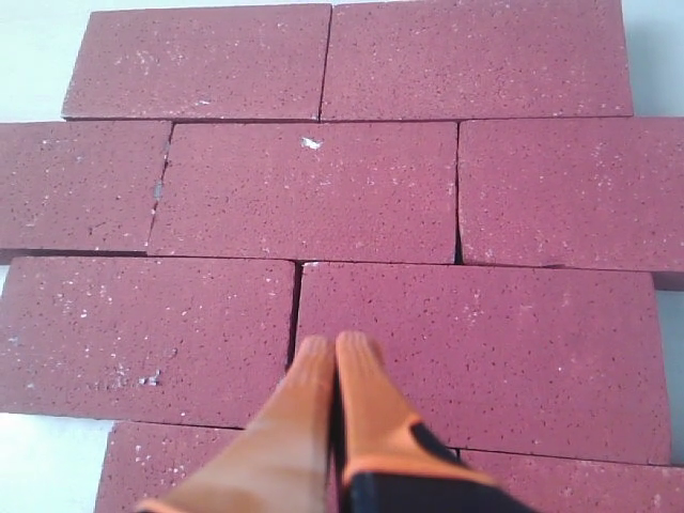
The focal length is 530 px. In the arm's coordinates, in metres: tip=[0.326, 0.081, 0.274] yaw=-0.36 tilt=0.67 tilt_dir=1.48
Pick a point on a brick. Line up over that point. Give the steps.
Brick: pixel (464, 59)
Going straight down, the gripper lands at: (407, 385)
Gap right in the image ≈ 0.050 m
Gap up in the image ≈ 0.258 m
Image right, in the arm's axes = (cos(yaw), sin(yaw)) = (cos(-0.36), sin(-0.36)) = (0.936, -0.352)
Image up, in the arm's axes = (-sin(yaw), cos(yaw)) = (0.352, 0.936)
Move = gap right × image right + gap up × image up = 0.050 × (0.936, -0.352) + 0.258 × (0.352, 0.936) = (0.138, 0.224) m
Target = tip + move = (0.326, 0.081) + (0.138, 0.224) = (0.464, 0.305) m
Length of the move = √(0.138² + 0.224²) = 0.263 m
Lined up before the move (within 0.02 m)? 0.263 ≥ 0.02, so no
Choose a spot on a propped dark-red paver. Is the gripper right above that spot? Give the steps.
Propped dark-red paver: pixel (516, 360)
Going straight down, the gripper lands at: (407, 385)
Gap right in the image ≈ 0.071 m
Gap up in the image ≈ 0.017 m
Image right, in the arm's axes = (cos(yaw), sin(yaw)) = (cos(-0.36), sin(-0.36)) = (0.936, -0.352)
Image up, in the arm's axes = (-sin(yaw), cos(yaw)) = (0.352, 0.936)
Move = gap right × image right + gap up × image up = 0.071 × (0.936, -0.352) + 0.017 × (0.352, 0.936) = (0.072, -0.009) m
Target = tip + move = (0.326, 0.081) + (0.072, -0.009) = (0.398, 0.072) m
Length of the move = √(0.072² + (-0.009)²) = 0.073 m
Lined up (within 0.02 m)? 0.073 ≥ 0.02, so no
